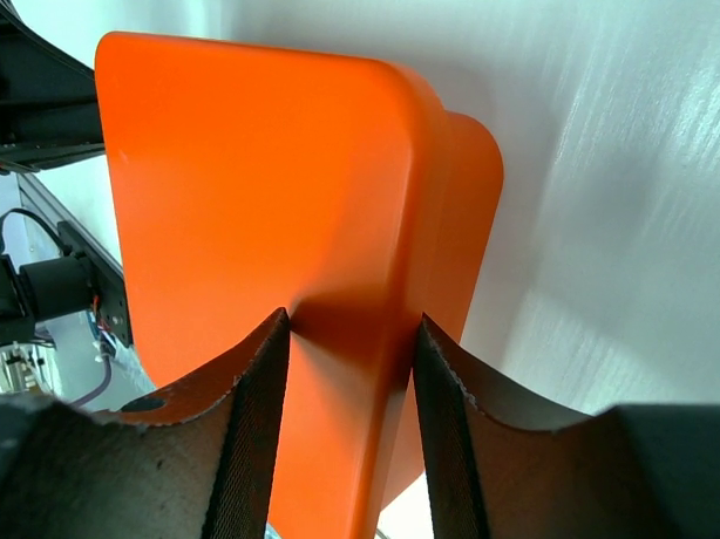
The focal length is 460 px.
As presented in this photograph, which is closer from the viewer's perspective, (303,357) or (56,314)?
(303,357)

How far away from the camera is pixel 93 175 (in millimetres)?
447

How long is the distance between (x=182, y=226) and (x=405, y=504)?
17.8 centimetres

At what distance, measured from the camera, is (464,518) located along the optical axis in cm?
7.3

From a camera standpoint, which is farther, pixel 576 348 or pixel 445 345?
pixel 576 348

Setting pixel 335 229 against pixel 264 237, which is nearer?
pixel 335 229

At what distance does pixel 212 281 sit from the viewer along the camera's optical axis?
179mm

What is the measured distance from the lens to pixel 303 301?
141 millimetres

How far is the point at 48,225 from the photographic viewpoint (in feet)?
1.84

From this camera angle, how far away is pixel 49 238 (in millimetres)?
619

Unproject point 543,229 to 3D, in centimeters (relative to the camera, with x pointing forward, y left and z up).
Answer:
(15.3, -6.1, 1.4)

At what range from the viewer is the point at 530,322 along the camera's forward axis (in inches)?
6.46

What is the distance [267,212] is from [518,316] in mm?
96

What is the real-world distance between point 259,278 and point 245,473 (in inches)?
3.18

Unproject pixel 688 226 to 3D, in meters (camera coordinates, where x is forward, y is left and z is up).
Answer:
(0.124, -0.090, 0.012)

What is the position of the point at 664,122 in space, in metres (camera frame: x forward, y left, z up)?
(0.122, -0.082, 0.040)

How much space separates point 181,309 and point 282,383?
10.8 centimetres

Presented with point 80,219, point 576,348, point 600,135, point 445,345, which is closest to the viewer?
point 445,345

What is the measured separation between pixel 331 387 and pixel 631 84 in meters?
0.12

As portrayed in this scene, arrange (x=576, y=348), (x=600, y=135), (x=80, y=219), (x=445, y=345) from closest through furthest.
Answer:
(x=445, y=345)
(x=600, y=135)
(x=576, y=348)
(x=80, y=219)

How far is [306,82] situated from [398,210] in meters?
0.04

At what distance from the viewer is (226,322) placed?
0.18m

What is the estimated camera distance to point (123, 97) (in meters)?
0.20
